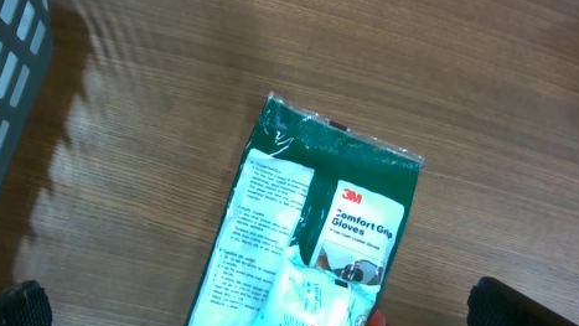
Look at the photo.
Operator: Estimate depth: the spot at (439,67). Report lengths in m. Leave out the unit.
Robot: 0.356
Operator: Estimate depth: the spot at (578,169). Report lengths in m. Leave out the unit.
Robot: 0.371
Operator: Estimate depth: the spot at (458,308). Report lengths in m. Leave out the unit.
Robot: 0.333
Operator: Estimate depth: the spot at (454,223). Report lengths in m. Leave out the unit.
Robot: 0.341
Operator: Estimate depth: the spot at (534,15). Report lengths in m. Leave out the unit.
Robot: 0.382
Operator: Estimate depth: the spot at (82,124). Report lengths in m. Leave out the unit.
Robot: 0.290
